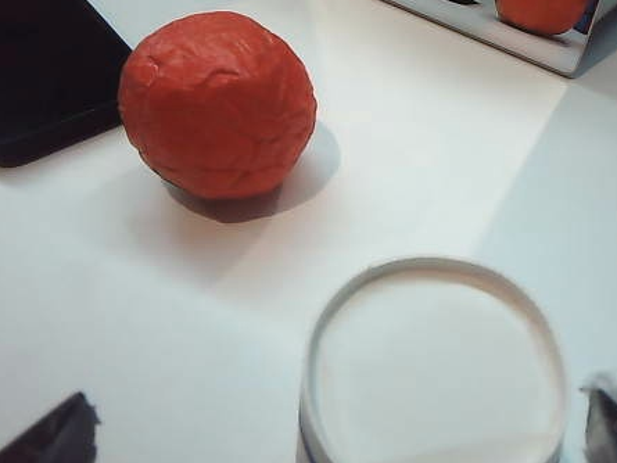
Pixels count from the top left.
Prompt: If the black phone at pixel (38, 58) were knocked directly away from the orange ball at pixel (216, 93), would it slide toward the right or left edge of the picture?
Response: Left

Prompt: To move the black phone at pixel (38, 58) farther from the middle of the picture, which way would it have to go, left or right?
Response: Left

